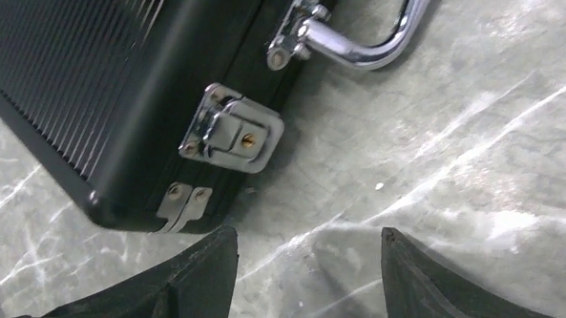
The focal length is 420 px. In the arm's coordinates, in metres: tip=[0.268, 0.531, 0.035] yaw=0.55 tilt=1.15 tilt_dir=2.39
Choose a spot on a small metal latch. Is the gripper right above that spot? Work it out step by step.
Small metal latch: at (233, 136)
Spot straight below the gripper: (334, 239)
Gap right in the image ≈ -0.024 m
Gap up in the image ≈ 0.037 m
Image right, in the arm's axes = (cos(yaw), sin(yaw)) = (cos(0.55), sin(0.55)) = (0.853, 0.523)
Image up, in the arm's axes = (-sin(yaw), cos(yaw)) = (-0.523, 0.853)
Move = gap right × image right + gap up × image up = -0.024 × (0.853, 0.523) + 0.037 × (-0.523, 0.853) = (-0.040, 0.019) m
New position = tip + move = (0.268, 0.531) + (-0.040, 0.019) = (0.228, 0.550) m
Length of the move = √((-0.040)² + 0.019²) = 0.044 m
Lined up (within 0.02 m)? 0.044 ≥ 0.02, so no
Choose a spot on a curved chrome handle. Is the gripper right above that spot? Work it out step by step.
Curved chrome handle: at (305, 33)
Spot straight below the gripper: (334, 239)
Gap right in the image ≈ 0.006 m, after correcting for the viewing angle (in raw pixels, the point is left of the landing spot)
Gap up in the image ≈ 0.071 m
Image right, in the arm's axes = (cos(yaw), sin(yaw)) = (cos(0.55), sin(0.55)) = (0.853, 0.523)
Image up, in the arm's axes = (-sin(yaw), cos(yaw)) = (-0.523, 0.853)
Move = gap right × image right + gap up × image up = 0.006 × (0.853, 0.523) + 0.071 × (-0.523, 0.853) = (-0.032, 0.064) m
New position = tip + move = (0.268, 0.531) + (-0.032, 0.064) = (0.236, 0.595) m
Length of the move = √((-0.032)² + 0.064²) = 0.072 m
Lined up (within 0.02 m)? 0.072 ≥ 0.02, so no
